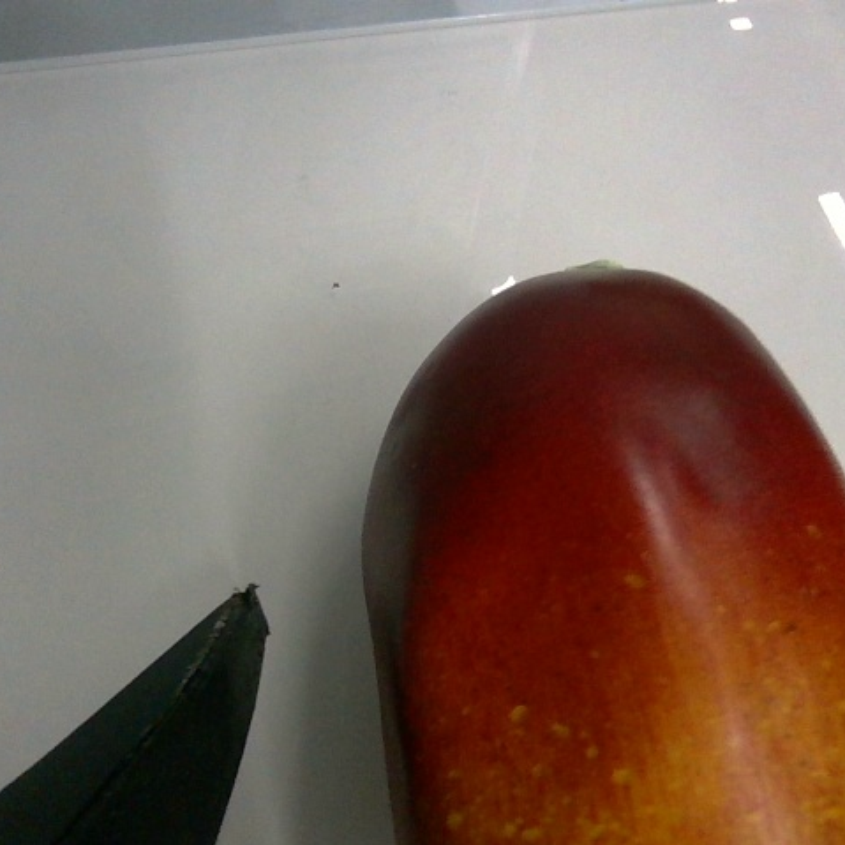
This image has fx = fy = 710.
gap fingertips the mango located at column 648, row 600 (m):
0.04
